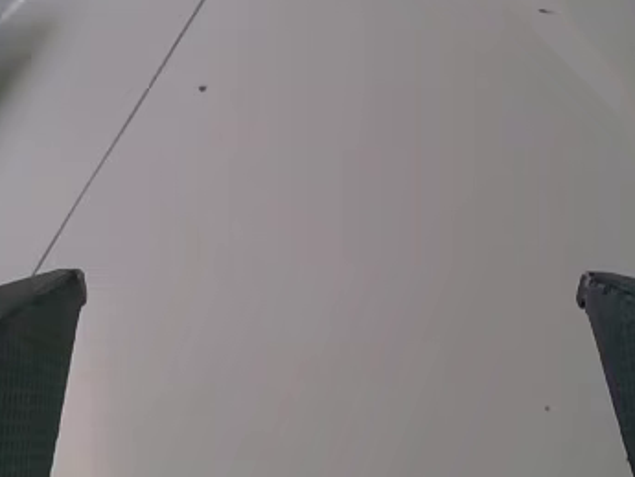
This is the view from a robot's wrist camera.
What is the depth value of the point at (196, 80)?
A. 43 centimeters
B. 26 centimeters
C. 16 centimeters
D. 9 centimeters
B
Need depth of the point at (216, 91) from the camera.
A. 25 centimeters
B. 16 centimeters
A
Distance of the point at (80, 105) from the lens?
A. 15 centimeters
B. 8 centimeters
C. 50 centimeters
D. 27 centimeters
D
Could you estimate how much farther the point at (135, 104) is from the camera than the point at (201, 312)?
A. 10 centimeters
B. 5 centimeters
B
